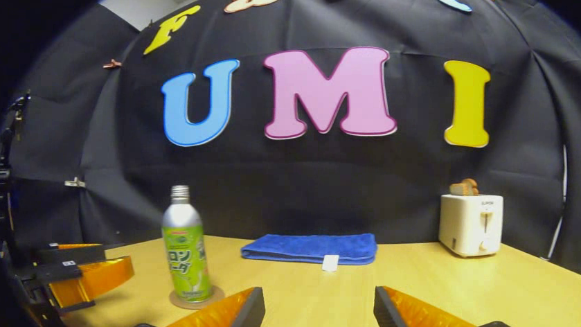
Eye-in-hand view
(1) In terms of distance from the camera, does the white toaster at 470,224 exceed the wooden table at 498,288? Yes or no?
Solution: yes
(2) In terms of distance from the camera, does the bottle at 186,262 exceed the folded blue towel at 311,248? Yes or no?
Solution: no
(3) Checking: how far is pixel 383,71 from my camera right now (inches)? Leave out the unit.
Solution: 22.6
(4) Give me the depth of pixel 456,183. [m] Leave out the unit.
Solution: 0.547
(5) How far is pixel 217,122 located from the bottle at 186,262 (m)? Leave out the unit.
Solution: 0.559
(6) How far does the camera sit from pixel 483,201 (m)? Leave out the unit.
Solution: 0.356
